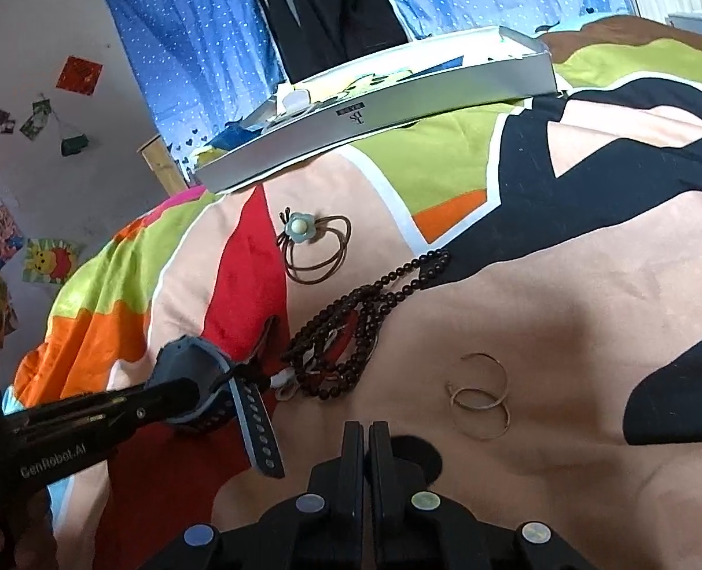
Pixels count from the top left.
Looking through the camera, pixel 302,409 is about 0.183 m away.
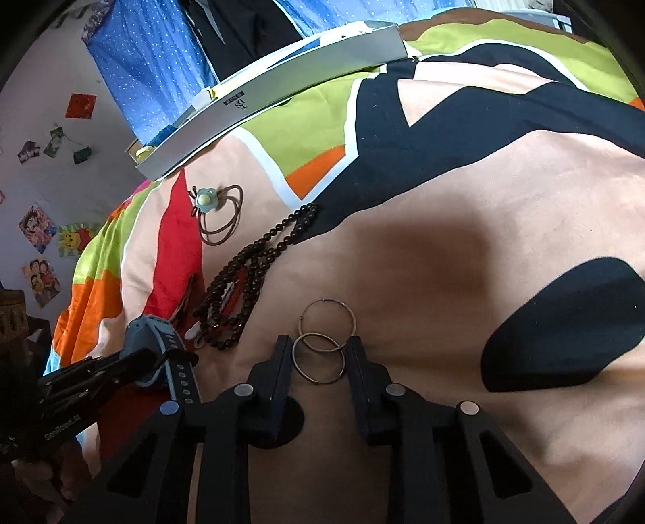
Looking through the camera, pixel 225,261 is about 0.200 m away.
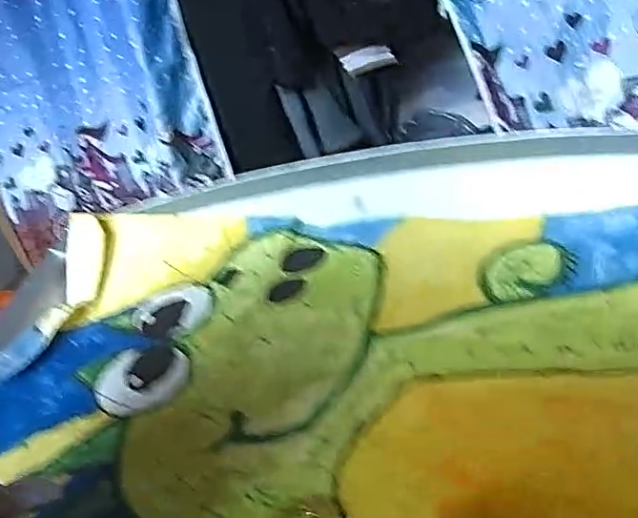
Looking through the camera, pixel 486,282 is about 0.227 m away.
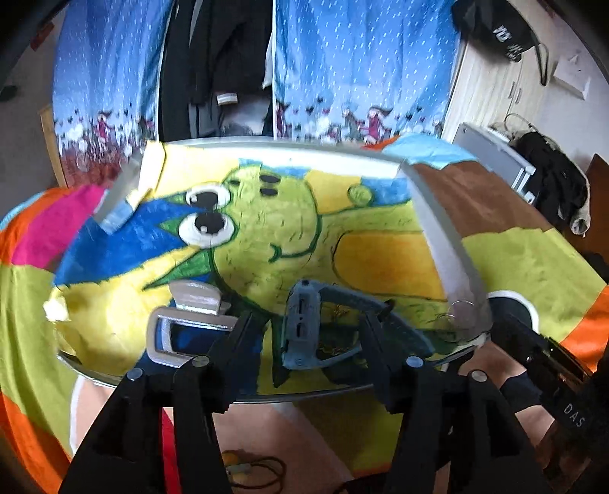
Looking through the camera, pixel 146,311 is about 0.148 m away.
